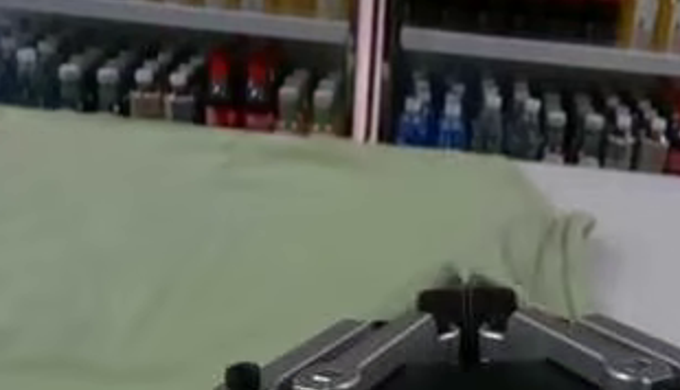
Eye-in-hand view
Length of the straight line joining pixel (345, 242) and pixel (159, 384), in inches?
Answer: 7 in.
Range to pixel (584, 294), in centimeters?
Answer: 44 cm.
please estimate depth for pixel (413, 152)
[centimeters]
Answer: 64 cm.
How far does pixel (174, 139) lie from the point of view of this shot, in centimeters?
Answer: 64 cm.
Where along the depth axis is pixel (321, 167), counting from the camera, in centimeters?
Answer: 60 cm.
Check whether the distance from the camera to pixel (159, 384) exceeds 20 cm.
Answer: Yes.
